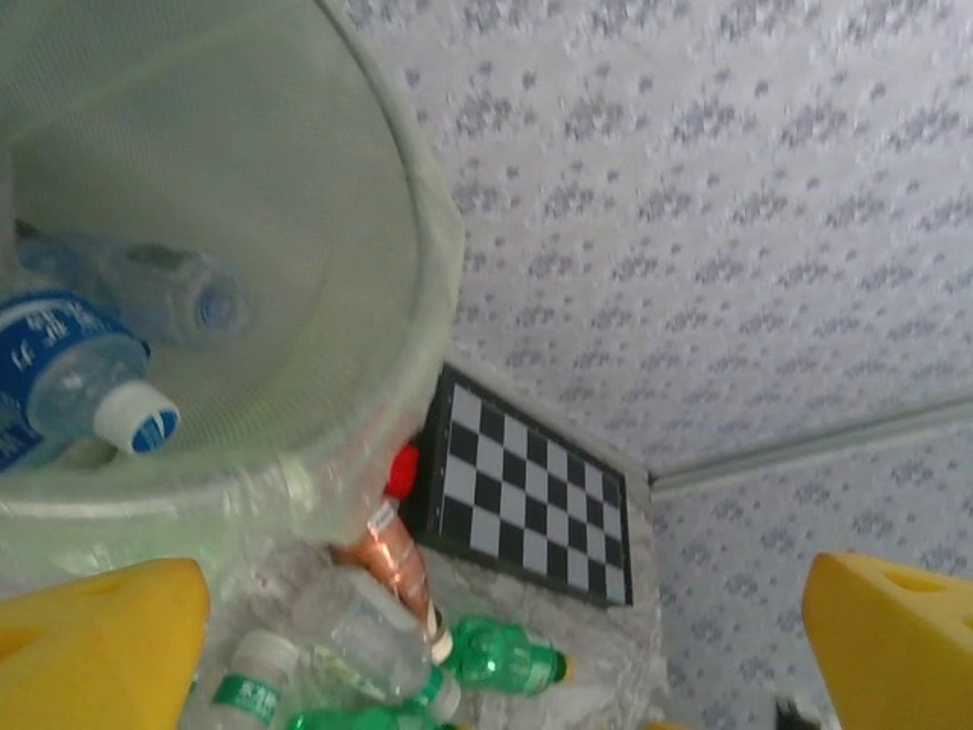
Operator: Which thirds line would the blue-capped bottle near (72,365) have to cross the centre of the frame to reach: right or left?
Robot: right
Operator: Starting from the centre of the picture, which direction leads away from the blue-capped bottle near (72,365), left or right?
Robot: right
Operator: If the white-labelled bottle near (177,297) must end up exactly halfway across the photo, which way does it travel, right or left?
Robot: right
